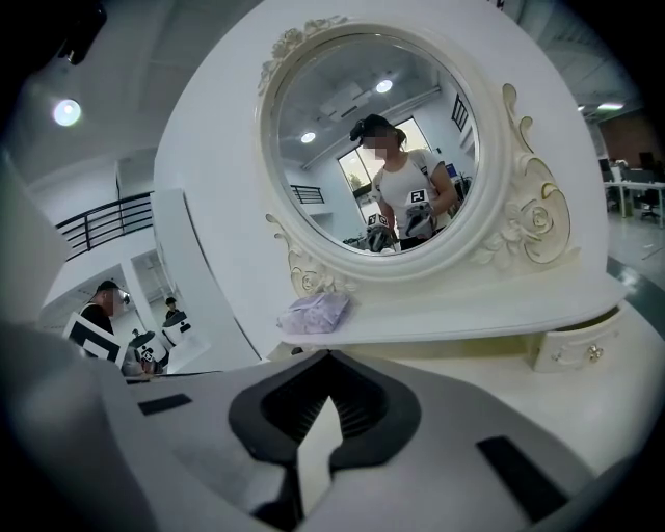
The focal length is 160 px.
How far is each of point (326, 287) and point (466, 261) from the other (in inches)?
12.50

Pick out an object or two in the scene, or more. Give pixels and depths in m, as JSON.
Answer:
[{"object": "pouch", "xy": [314, 311], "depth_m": 0.316}]

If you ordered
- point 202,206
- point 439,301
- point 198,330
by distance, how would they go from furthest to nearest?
point 198,330
point 202,206
point 439,301

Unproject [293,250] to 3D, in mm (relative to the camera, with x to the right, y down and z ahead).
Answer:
(-105, -60, 416)

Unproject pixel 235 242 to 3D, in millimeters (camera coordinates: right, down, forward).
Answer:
(-417, -131, 608)

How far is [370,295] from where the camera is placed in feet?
1.18

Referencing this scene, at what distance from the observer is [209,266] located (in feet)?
3.06

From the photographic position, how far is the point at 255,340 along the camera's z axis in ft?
3.17

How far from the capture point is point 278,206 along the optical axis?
378 millimetres

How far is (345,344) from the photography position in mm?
287

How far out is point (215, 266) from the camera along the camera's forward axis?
0.86m

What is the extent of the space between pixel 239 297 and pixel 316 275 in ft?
2.10

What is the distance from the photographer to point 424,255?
10.13 inches

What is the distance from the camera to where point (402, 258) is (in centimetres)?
28.5

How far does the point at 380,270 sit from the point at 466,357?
23.0cm

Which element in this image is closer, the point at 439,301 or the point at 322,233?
the point at 439,301

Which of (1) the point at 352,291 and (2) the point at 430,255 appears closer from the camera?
(2) the point at 430,255

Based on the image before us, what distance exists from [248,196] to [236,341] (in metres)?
1.02
